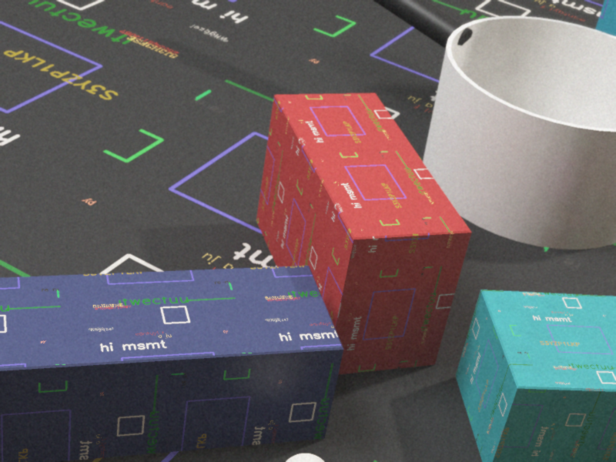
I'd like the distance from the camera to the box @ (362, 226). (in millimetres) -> 578 mm.
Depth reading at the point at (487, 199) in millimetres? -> 757 mm.
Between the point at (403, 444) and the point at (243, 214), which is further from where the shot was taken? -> The point at (243, 214).
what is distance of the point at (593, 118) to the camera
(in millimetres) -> 867 mm.
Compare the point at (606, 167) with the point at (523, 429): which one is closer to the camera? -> The point at (523, 429).
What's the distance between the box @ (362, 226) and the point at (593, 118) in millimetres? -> 358 mm.
